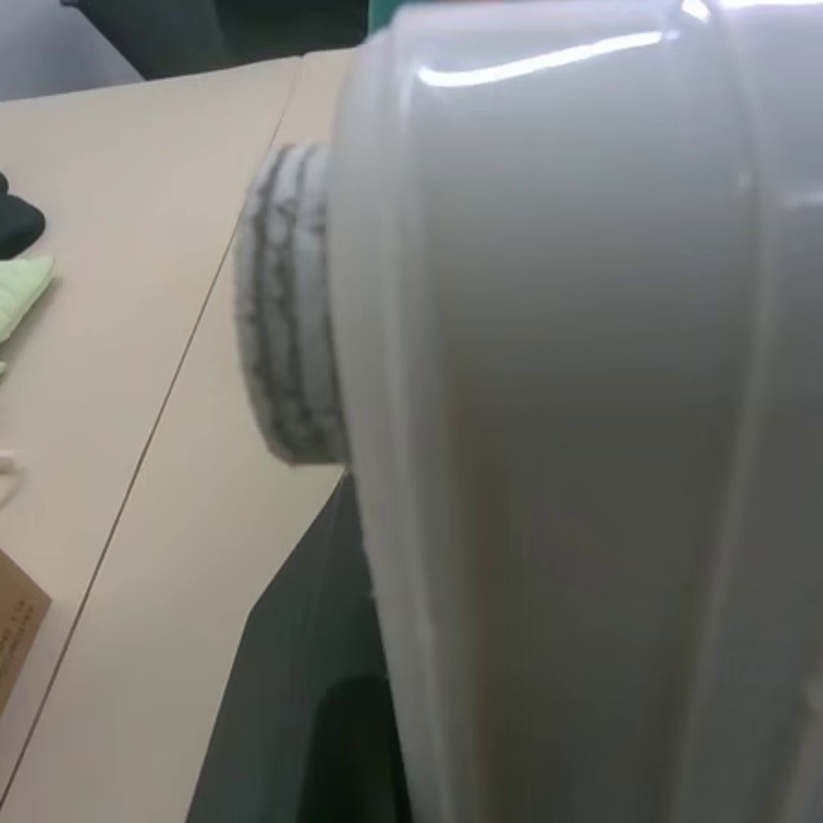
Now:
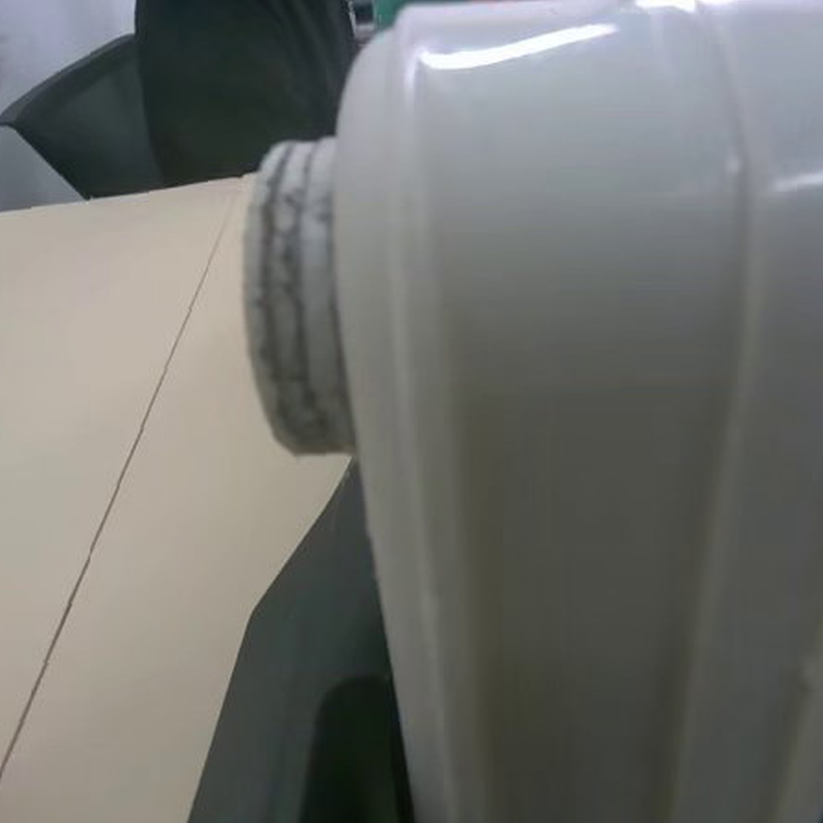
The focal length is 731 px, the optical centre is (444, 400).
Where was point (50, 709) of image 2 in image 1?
[128, 540]
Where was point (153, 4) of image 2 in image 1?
out of view
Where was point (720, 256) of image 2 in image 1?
moved
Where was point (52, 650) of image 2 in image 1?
[128, 491]
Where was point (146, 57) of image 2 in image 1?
out of view
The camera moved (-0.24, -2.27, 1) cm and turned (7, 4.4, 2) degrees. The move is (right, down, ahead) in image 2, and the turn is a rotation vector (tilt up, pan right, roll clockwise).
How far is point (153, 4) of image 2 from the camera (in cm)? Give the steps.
In image 1: out of view, so can't triangulate
Depth by eye: about 84.8 cm
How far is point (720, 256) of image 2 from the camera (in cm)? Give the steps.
In image 1: it moved, so can't triangulate
Depth by eye: about 5.2 cm
